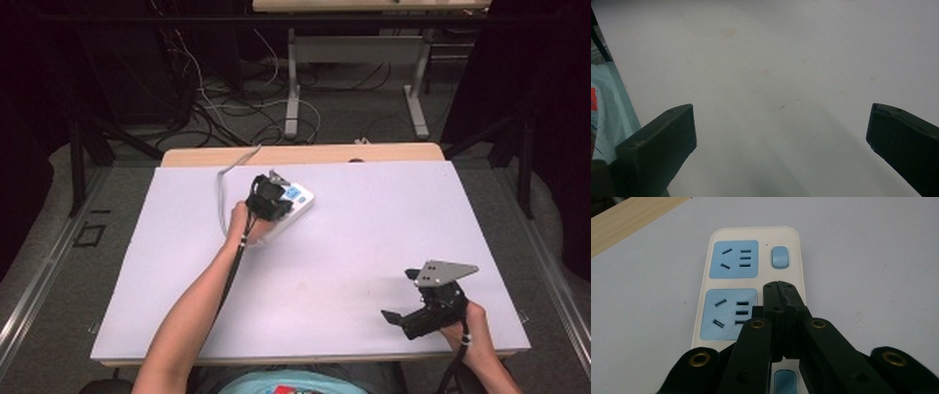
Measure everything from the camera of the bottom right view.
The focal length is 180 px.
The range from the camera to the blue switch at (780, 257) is 13 centimeters.
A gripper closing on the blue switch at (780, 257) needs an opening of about 1 centimeter.
